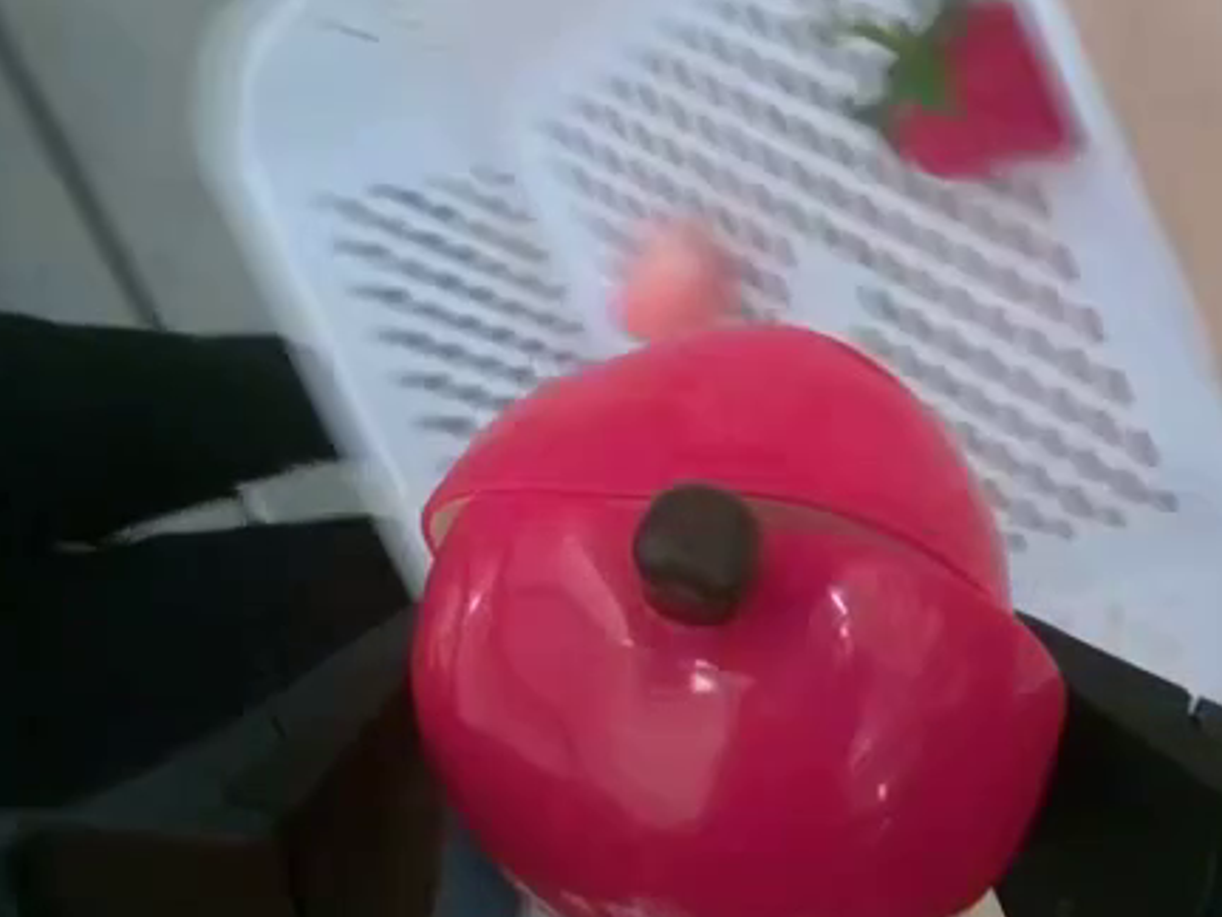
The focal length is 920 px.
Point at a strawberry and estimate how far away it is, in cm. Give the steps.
Location: (966, 117)
Opposite edges: (929, 24), (985, 176)
Size in the image = sqrt((985 - 929)**2 + (176 - 24)**2) = 162 px
Real size ~ 3.3 cm
Depth = focal length * real size / size in the image = 920 * 3.3 / 162 = 18.7 cm
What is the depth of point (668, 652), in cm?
6.8
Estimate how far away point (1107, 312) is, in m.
0.189
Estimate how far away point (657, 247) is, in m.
0.237
